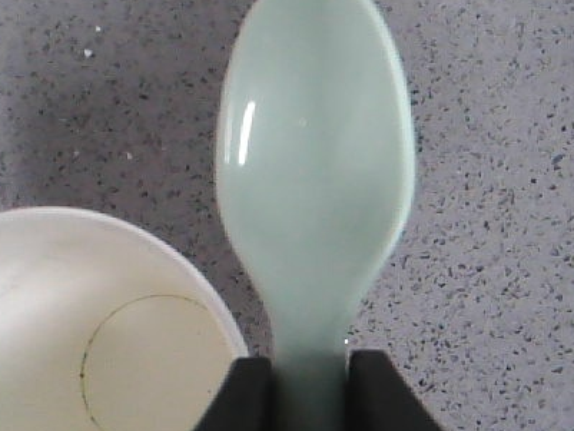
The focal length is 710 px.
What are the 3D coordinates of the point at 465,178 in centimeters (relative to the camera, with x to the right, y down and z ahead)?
(7.0, -1.4, 27.3)

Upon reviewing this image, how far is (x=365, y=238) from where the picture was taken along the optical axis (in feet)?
0.423

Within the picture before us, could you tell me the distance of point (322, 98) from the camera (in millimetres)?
135

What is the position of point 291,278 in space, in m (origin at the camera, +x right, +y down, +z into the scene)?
(0.001, 0.011, 0.126)

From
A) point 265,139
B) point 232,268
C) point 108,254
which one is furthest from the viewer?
point 232,268

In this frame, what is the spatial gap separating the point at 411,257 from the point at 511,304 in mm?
42

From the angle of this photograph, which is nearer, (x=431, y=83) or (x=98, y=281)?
(x=98, y=281)

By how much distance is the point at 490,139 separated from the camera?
0.275 m

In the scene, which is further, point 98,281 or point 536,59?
point 536,59

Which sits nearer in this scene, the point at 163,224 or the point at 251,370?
the point at 251,370

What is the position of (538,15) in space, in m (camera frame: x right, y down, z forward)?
(0.100, -0.080, 0.282)

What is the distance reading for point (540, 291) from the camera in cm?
26.6

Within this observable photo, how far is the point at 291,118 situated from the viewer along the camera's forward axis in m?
0.134

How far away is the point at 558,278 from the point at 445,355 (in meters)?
0.052

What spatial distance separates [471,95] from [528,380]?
11.2 cm

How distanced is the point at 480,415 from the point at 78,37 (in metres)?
0.214

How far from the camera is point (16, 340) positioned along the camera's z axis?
0.198m

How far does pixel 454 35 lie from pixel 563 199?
3.06 inches

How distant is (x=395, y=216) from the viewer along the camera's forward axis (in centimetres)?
12.9

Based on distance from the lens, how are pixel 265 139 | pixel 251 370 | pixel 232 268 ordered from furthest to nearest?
pixel 232 268, pixel 265 139, pixel 251 370

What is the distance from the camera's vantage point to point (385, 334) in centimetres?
26.6

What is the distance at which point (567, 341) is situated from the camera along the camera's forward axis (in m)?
0.263

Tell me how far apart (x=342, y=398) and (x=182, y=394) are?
0.157m
